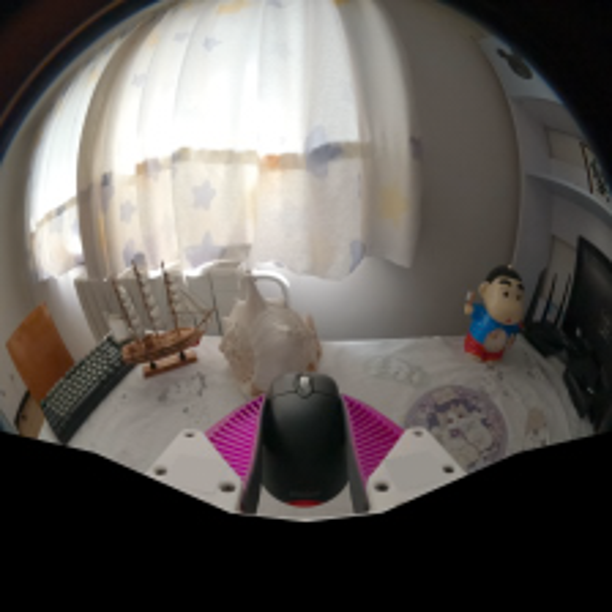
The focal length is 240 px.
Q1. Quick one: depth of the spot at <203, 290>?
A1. 65.6 cm.

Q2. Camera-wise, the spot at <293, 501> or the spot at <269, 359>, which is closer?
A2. The spot at <293, 501>.

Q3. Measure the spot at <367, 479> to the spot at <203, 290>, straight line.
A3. 68.0 cm.

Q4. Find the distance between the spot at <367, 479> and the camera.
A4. 6.8 cm.

